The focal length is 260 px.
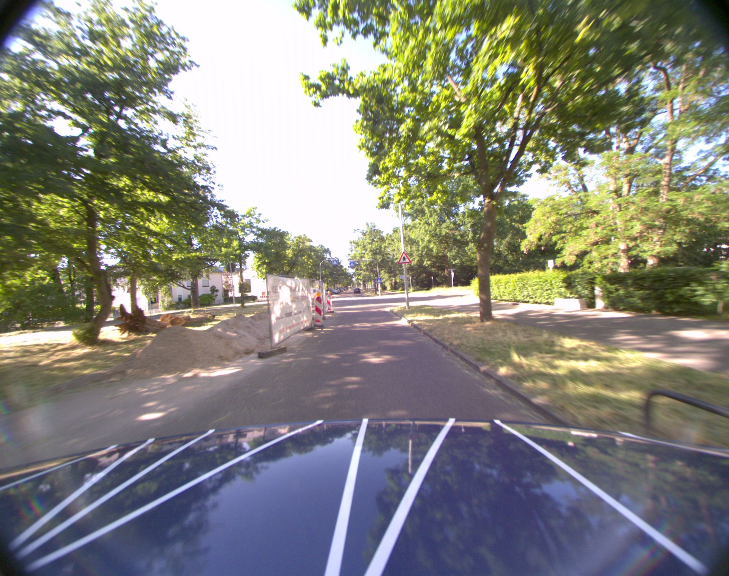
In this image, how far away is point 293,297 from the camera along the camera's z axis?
307 inches

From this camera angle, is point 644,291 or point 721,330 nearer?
point 721,330

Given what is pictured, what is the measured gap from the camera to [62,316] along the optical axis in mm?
18286

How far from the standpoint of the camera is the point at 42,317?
57.1 ft

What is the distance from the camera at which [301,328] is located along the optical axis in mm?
8519

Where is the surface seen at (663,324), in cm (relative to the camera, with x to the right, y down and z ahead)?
(786, 88, 677)

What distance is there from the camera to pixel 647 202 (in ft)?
47.3

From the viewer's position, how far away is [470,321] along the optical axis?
9.02 metres

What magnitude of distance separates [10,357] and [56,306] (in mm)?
13304

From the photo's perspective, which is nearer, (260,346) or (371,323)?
(260,346)

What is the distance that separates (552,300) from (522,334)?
18.6ft

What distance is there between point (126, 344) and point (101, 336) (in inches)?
28.8

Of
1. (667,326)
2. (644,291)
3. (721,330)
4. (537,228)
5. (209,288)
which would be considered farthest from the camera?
(209,288)

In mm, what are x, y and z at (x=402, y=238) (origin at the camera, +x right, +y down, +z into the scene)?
(5728, -8144, 39617)

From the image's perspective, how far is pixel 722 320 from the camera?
254 inches

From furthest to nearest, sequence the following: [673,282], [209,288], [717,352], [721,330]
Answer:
[209,288]
[673,282]
[721,330]
[717,352]

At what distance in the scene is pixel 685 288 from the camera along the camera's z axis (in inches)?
261

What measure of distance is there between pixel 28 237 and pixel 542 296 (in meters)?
16.1

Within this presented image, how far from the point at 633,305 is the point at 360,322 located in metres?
9.53

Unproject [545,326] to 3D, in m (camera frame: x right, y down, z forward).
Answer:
(5.49, 1.08, 7.82)

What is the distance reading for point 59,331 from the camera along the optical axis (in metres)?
15.5

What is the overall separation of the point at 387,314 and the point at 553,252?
4043 cm

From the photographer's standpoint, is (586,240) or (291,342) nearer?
(291,342)
